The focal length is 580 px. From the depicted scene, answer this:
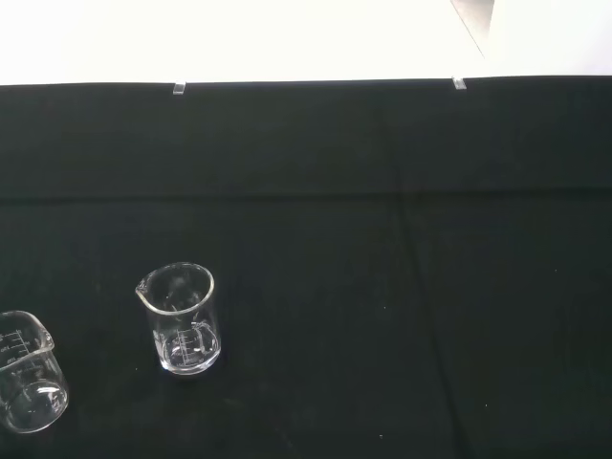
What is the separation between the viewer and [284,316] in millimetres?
651

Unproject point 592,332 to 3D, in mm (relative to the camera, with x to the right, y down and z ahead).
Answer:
(309, 111, 642)

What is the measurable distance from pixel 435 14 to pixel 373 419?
1.072m

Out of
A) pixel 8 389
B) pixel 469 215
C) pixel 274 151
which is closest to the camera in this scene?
pixel 8 389

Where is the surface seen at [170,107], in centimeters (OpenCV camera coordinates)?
(-23.5, -21.0, 99.9)

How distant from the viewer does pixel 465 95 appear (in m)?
1.046

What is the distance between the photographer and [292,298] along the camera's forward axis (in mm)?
671

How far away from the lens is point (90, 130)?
94.0cm

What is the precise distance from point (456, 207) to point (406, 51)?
0.585 meters

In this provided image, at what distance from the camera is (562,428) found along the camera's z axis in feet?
1.817

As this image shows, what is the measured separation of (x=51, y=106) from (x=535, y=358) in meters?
0.843

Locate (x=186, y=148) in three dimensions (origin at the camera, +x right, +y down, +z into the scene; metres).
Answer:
(-0.188, -0.126, 0.903)

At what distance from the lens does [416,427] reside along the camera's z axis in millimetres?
552

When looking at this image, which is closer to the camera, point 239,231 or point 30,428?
point 30,428

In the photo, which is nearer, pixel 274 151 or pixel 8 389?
pixel 8 389

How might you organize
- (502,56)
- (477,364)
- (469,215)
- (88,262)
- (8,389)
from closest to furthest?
1. (8,389)
2. (477,364)
3. (88,262)
4. (469,215)
5. (502,56)

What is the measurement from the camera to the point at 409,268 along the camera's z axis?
28.04 inches

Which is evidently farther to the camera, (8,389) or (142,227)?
(142,227)

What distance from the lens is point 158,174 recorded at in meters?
0.851

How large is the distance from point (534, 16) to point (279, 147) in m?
0.677

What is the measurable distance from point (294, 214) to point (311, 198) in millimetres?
43

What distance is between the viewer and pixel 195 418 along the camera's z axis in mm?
557

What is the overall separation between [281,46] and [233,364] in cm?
83.1
